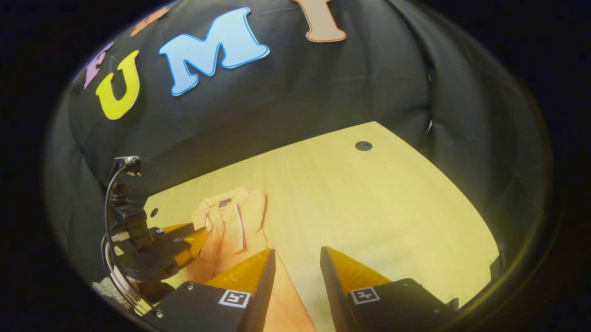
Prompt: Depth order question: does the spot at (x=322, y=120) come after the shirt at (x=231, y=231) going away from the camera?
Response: Yes.

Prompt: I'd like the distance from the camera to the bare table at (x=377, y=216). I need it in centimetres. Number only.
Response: 30.3

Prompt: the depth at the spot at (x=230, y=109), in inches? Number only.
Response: 20.3

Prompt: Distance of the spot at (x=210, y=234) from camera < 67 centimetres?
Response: Yes.

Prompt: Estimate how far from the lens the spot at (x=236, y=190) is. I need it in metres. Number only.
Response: 0.493

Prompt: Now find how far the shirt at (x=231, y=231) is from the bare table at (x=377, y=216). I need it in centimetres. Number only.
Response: 33.8

